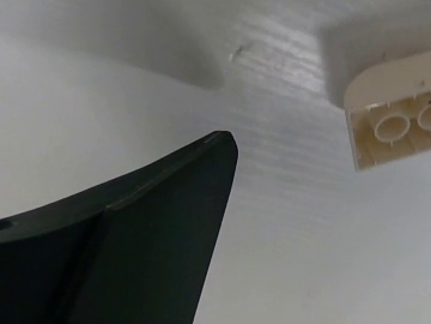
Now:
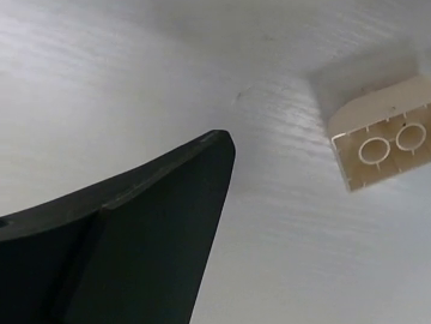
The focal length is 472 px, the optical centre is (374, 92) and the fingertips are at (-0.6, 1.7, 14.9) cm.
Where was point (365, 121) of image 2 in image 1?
[387, 96]
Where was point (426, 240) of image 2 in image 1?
[423, 216]
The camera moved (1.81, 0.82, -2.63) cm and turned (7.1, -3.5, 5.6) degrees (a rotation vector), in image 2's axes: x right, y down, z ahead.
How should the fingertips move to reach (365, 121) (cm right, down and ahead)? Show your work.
Match in image 1: (387, 96)
Lens distortion: small
Corrected for the turn = (387, 96) rotated by (-7.1, 3.5, -5.6) degrees = (419, 152)
Parallax in x = 419 - 365 = 54 px
Pixels from centre = 419 - 374 = 45 px
Depth = (focal length × move right - pixels from centre × move ahead) / parallax = (472 × 1.81 - 45 × (-2.63)) / 54 = (854.32 - (-118.35)) / 54 = 972.67 / 54 = 18.0 cm
Right of the camera = (x - centre x) × depth / focal length = (365 - 374) × 18.0 / 472 = -0.3 cm
Down from the camera = (y - centre y) × depth / focal length = (121 - 92) × 18.0 / 472 = 1.1 cm
Offset = (right, down, depth) - fingertips = (-0.3, 1.1, 18.0) - (-0.6, 1.7, 14.9) = (0.3, -0.6, 3.1) cm
Is that point where the fingertips would close? no
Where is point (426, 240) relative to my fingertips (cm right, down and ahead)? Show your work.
Match in image 1: (423, 216)
Lens distortion: small
Corrected for the turn = (423, 216) rotated by (-7.1, 3.5, -5.6) degrees = (470, 275)
Parallax in x = 470 - 426 = 44 px
Pixels from centre = 470 - 374 = 96 px
Depth = (focal length × move right - pixels from centre × move ahead) / parallax = (472 × 1.81 - 96 × (-2.63)) / 44 = (854.32 - (-252.48)) / 44 = 1106.8 / 44 = 25.2 cm
Right of the camera = (x - centre x) × depth / focal length = (426 - 374) × 25.2 / 472 = 2.8 cm
Down from the camera = (y - centre y) × depth / focal length = (240 - 92) × 25.2 / 472 = 7.9 cm
Offset = (right, down, depth) - fingertips = (2.8, 7.9, 25.2) - (-0.6, 1.7, 14.9) = (3.4, 6.2, 10.3) cm
Is that point where the fingertips would close? no
